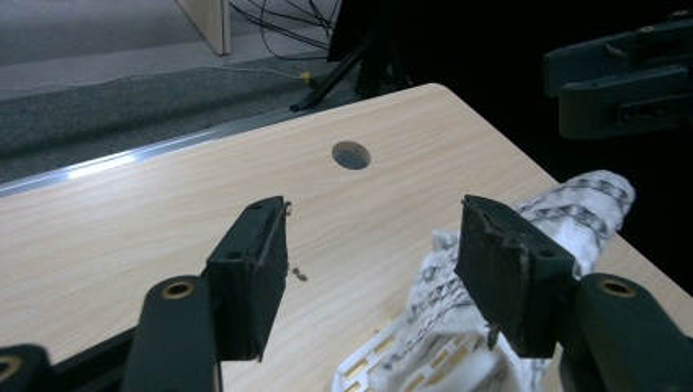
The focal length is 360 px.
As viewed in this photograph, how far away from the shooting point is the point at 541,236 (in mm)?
76

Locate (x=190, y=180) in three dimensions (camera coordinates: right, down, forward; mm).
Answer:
(-161, -16, 364)

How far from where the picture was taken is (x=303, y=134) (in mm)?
444

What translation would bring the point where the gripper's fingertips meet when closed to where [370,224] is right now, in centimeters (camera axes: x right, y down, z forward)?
(1.5, 2.3, 26.5)

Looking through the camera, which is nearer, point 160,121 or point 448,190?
point 448,190

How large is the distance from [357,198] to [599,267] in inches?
11.62

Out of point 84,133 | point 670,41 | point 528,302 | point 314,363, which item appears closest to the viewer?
point 528,302

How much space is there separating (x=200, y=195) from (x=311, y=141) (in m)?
0.149

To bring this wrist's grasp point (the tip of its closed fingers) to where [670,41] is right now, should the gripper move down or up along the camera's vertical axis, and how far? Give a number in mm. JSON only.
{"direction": "up", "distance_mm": 83}

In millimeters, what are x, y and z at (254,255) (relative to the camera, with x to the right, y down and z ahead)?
(-19, 12, 73)

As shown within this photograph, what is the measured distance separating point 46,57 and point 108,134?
483 millimetres

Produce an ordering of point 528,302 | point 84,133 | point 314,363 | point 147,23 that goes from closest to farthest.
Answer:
point 528,302 → point 314,363 → point 84,133 → point 147,23

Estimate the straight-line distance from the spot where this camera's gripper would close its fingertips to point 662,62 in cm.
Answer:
17.6

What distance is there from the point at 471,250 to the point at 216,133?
1.260 metres

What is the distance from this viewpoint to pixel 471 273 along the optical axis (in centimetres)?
9.6

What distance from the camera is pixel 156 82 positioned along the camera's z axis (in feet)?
4.454

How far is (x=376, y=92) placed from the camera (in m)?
1.534

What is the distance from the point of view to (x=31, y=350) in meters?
0.052

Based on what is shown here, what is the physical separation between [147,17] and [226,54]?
1.410 feet

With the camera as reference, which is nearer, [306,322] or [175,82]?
[306,322]

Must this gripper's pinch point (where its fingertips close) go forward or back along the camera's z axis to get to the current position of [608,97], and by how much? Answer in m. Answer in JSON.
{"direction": "forward", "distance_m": 0.029}

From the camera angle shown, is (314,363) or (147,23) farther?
(147,23)

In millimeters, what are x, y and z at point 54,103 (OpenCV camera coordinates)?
(-982, -312, 1183)

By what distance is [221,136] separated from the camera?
1.232 metres

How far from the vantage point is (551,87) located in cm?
19.9

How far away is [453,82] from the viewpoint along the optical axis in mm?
1240

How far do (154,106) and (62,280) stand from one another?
1172 millimetres
